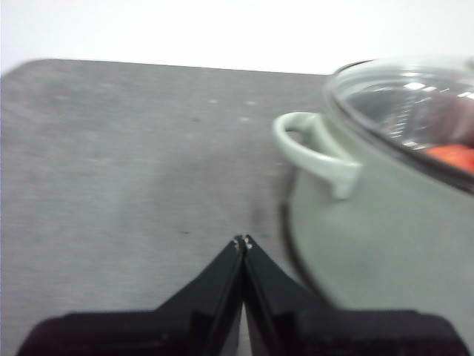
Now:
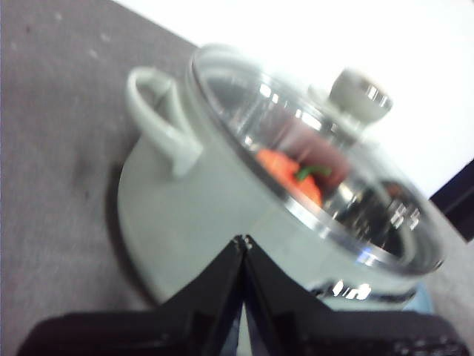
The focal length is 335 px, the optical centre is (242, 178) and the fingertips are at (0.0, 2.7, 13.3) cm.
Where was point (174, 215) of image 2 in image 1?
[348, 237]
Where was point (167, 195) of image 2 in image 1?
[336, 218]
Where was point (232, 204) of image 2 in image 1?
[410, 213]
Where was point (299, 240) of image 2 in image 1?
out of view
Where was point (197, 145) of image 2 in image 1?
[355, 164]
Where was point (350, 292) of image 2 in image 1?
out of view
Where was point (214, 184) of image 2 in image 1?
[383, 196]
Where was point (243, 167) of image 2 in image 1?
[412, 170]
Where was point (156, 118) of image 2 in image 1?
[306, 150]
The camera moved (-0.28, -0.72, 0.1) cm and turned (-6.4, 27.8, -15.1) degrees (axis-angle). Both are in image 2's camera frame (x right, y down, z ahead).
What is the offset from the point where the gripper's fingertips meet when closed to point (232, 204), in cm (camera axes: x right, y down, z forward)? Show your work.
Match in image 1: (410, 213)
Lens distortion: small
Without the rotation = (410, 213) rotated by (6.4, -27.8, 15.1) degrees = (228, 191)
Disparity in y = 191 − 204 = -13 px
Pixels from centre = 191 − 178 = 13 px
Depth = (focal length × move down − pixels from centre × move ahead) / disparity = (335 × (-0.72) − 13 × 0.1) / (-13) = (-241.2 − 1.3) / (-13) = -242.5 / (-13) = 18.7 cm
Right of the camera = (x − centre x) × depth / focal length = (232 − 242) × 18.7 / 335 = -0.6 cm
Down from the camera = (y − centre y) × depth / focal length = (204 − 178) × 18.7 / 335 = 1.5 cm
From the fingertips = (right, down, depth) − fingertips = (-0.6, 1.5, 18.7) − (0.0, 2.7, 13.3) = (-0.6, -1.2, 5.4) cm
Between the fingers? no
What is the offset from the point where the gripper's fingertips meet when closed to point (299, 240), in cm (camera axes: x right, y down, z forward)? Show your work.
Match in image 1: out of view, so can't triangulate
Estimated depth ≈ 17.8 cm
Right of the camera = (x − centre x) × depth / focal length = (299 − 242) × 17.8 / 335 = 3.0 cm
Down from the camera = (y − centre y) × depth / focal length = (240 − 178) × 17.8 / 335 = 3.3 cm
From the fingertips = (right, down, depth) − fingertips = (3.0, 3.3, 17.8) − (0.0, 2.7, 13.3) = (3.0, 0.6, 4.5) cm
Between the fingers? no
